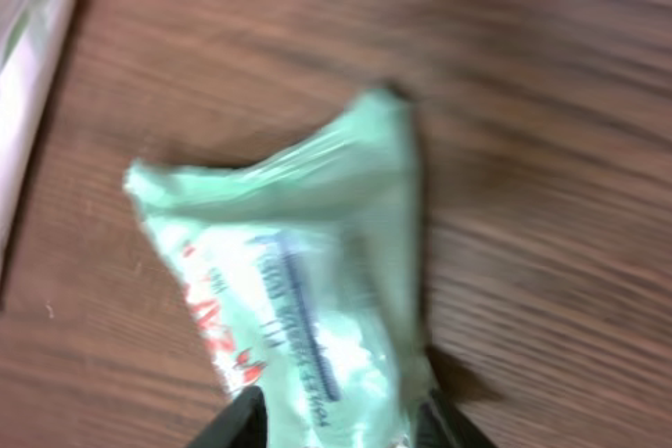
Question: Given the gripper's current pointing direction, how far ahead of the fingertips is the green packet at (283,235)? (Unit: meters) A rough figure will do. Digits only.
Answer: 0.04

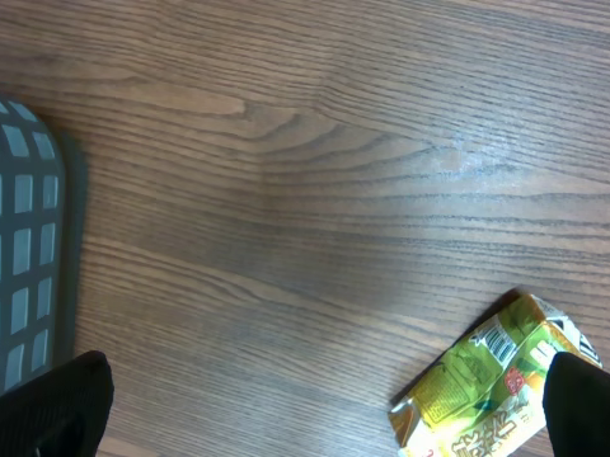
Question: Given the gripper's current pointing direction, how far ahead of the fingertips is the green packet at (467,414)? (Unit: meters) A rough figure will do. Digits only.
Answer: 0.11

